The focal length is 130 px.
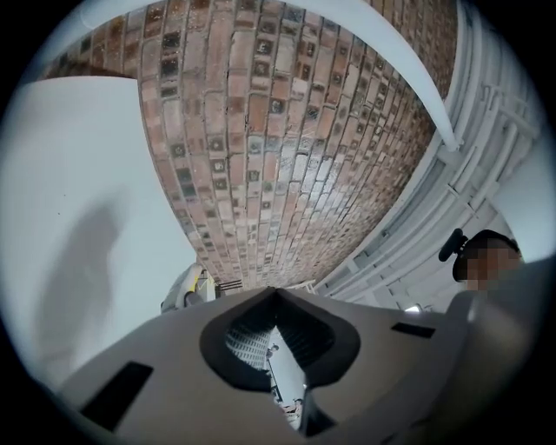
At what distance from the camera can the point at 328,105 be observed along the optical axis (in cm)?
40.9

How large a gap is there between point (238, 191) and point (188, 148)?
10.96 inches

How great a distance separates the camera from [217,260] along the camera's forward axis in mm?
951

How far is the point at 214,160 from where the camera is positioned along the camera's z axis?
0.457 metres

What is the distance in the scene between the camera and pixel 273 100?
363mm

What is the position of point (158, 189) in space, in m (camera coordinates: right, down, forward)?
(-0.472, -0.118, 0.421)

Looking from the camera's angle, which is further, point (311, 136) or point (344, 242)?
point (344, 242)

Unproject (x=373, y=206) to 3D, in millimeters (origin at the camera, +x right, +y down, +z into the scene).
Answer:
(900, -118, 1055)

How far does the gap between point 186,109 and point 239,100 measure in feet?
0.578

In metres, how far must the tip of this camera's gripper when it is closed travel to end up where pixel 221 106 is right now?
0.512

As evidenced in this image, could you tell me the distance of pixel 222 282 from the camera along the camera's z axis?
1298 mm

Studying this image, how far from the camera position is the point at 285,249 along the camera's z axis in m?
1.109

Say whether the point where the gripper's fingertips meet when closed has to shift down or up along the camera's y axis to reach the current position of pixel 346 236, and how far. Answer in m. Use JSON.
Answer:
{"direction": "down", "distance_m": 0.140}

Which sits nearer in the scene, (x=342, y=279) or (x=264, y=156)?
(x=264, y=156)

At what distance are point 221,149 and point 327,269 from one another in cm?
227.0

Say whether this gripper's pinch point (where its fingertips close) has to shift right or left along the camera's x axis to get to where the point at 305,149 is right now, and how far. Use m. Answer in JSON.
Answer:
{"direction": "right", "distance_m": 0.122}

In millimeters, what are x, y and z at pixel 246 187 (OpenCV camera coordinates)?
(-135, -146, 586)

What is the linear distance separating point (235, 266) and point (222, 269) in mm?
126

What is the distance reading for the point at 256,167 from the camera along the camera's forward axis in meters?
0.531

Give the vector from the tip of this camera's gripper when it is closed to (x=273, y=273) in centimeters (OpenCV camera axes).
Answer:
(-3.8, 57.5, 134.8)

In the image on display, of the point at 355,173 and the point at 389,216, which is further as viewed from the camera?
the point at 389,216

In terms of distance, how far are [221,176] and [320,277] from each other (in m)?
2.544

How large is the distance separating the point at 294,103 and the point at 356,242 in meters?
1.711

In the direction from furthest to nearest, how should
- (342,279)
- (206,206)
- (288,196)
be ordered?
(342,279), (288,196), (206,206)

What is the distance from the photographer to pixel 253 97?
341 millimetres

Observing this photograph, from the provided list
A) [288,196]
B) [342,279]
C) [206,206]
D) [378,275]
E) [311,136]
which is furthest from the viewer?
[342,279]

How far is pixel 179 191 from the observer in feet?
1.617
